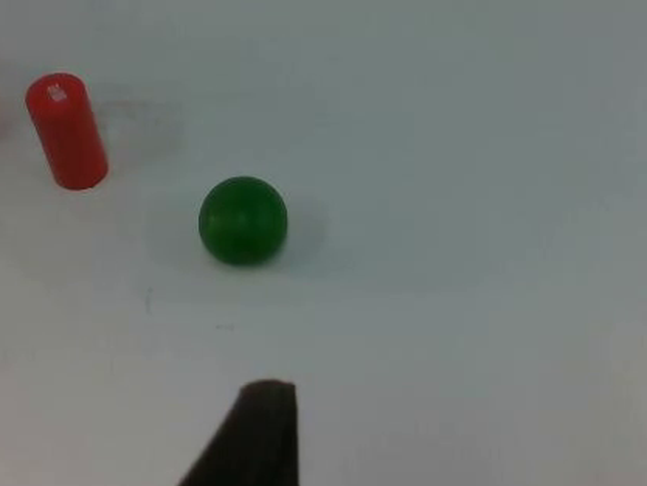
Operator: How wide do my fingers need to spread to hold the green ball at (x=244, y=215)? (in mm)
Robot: Around 42 mm.
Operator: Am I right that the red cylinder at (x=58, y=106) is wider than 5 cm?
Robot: No.
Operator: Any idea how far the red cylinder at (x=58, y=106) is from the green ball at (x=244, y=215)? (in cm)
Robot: Around 10.6 cm.
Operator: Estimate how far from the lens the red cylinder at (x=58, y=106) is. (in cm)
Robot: Around 46.1 cm.
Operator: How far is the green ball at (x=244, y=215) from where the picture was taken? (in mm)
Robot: Around 449 mm.
